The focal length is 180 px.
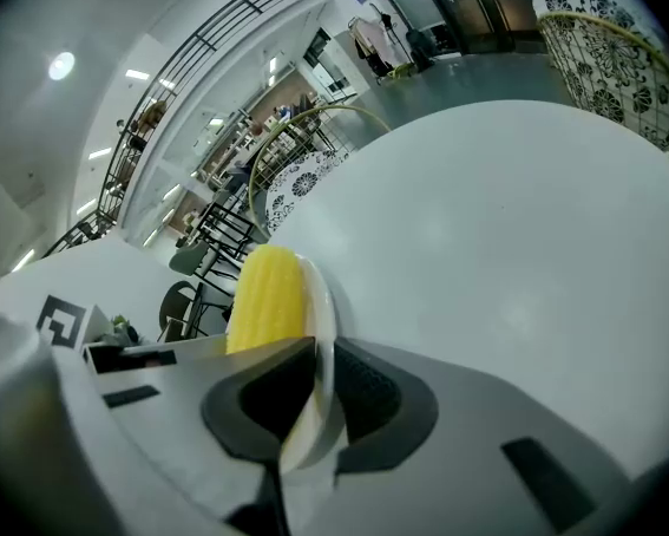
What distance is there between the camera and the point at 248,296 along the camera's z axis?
12.3 cm

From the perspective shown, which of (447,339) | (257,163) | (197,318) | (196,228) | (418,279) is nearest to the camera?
(447,339)

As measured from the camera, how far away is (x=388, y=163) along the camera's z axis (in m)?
0.178

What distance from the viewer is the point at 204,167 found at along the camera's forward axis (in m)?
3.405

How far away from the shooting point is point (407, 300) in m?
0.111

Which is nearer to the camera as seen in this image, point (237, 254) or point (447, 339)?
point (447, 339)

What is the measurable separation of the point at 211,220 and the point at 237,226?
1.426 ft

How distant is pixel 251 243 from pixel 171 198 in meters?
3.925

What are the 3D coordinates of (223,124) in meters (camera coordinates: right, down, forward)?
(-2.724, -3.526, 3.143)

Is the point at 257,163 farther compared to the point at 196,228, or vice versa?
the point at 196,228

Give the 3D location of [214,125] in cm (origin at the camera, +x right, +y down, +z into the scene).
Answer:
(-292.0, -344.6, 303.0)

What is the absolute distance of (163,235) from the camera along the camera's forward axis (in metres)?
3.720

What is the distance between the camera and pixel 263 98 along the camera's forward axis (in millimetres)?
3497

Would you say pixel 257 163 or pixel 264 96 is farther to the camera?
pixel 264 96

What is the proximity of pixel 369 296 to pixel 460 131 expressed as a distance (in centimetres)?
18.8

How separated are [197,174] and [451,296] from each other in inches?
205.69

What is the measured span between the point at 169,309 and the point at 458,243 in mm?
2194

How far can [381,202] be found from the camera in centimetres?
16.1

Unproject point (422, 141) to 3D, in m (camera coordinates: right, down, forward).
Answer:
(0.099, -0.137, 0.158)

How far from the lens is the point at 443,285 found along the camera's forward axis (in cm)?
10.1

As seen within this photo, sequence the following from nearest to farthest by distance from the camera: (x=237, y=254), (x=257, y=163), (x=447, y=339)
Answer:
(x=447, y=339) < (x=257, y=163) < (x=237, y=254)

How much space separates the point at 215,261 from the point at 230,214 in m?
1.089

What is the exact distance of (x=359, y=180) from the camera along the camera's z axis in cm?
19.7
